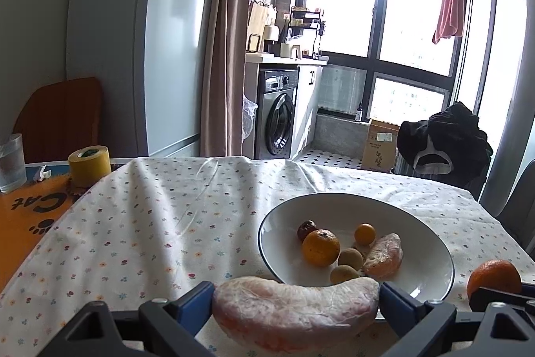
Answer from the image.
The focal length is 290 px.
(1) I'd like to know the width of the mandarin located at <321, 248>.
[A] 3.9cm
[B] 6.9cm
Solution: A
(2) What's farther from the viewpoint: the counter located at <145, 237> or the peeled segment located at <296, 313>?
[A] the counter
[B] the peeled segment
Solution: A
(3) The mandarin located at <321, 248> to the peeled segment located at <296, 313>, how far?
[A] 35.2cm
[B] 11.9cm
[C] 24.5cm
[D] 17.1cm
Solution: D
